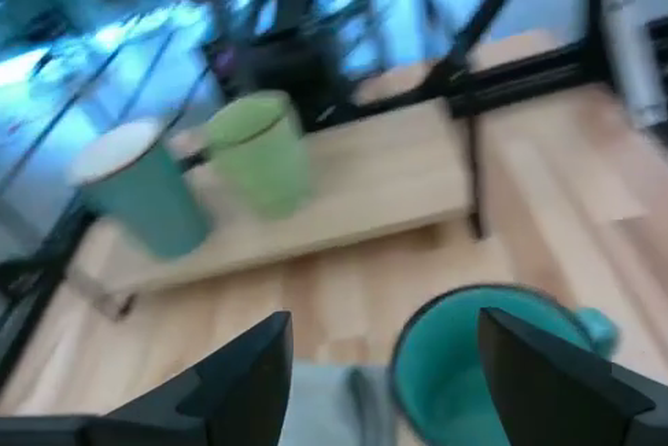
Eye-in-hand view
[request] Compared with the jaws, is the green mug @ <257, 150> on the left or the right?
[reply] Easy: left.
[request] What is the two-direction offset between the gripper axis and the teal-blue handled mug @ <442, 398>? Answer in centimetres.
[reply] The gripper should go 6.2 cm right and 15.4 cm down.
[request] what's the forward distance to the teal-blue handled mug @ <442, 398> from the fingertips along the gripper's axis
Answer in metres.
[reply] About 0.169 m.
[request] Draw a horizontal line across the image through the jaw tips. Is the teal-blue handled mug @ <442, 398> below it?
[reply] Yes.
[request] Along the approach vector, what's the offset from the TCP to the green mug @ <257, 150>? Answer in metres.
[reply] 0.304 m more.
